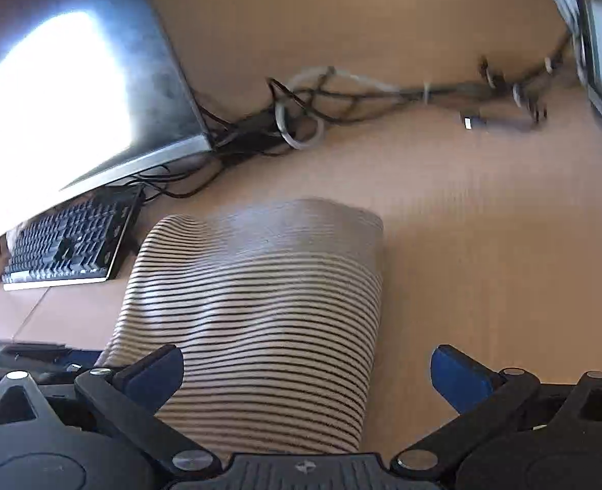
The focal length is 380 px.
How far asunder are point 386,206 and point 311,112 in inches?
6.64

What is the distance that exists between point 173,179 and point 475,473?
566 millimetres

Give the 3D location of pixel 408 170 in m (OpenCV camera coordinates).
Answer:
(0.102, -0.071, 0.348)

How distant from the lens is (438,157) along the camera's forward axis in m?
0.342

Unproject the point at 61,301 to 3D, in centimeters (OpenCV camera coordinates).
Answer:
(-35.1, 7.9, 47.4)

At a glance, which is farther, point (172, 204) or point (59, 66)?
point (172, 204)

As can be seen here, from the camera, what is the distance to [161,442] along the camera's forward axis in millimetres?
60

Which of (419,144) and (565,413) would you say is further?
(419,144)

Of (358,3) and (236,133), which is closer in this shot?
(358,3)

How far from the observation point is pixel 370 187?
0.352 metres

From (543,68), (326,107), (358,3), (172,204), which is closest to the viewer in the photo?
(543,68)

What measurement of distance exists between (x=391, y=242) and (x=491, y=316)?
0.105m

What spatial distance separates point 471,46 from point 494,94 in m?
0.065

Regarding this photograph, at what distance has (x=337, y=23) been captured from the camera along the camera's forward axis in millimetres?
400

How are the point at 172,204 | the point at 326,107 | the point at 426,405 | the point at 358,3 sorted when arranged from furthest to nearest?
1. the point at 172,204
2. the point at 326,107
3. the point at 358,3
4. the point at 426,405

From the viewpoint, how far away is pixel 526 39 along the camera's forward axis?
1.073 feet

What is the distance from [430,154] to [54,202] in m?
0.554

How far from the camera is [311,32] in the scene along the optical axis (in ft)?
1.373

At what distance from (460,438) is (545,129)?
1.159ft

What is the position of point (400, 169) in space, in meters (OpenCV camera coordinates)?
(0.095, -0.073, 0.353)

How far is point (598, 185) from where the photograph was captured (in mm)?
230

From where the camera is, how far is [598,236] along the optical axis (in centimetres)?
20.2

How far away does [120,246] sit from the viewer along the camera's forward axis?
0.442 m
